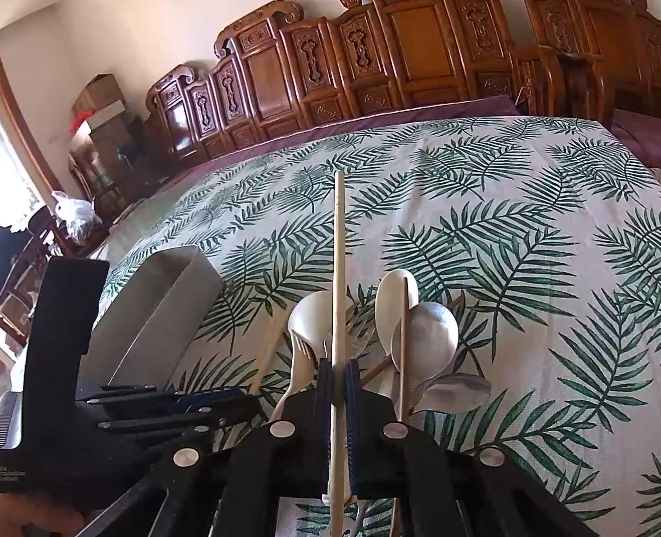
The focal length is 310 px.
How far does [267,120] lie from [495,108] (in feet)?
3.313

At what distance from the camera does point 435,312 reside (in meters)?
0.184

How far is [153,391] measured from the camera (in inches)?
6.83

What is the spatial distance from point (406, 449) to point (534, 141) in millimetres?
477

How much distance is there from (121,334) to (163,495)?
13.33 inches

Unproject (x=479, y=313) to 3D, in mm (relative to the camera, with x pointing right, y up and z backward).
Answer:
(105, -30, -197)

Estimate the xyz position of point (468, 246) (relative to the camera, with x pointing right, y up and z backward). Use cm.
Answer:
(11.9, 2.1, -24.8)

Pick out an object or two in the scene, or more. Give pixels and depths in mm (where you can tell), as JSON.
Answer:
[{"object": "pale chopstick", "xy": [339, 276]}, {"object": "smooth metal spoon", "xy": [428, 336], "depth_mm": 177}]

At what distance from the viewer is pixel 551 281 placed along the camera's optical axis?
0.628 ft

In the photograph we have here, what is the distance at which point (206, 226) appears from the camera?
0.496 m

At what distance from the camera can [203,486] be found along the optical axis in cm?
5.7

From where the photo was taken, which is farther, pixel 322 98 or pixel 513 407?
pixel 322 98

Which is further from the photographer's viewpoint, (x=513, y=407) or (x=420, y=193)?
(x=420, y=193)

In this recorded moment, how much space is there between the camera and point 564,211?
238 millimetres

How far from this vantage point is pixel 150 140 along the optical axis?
172.1cm

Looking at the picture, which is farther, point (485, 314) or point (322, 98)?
point (322, 98)

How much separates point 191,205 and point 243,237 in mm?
312

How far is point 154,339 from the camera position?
0.794ft
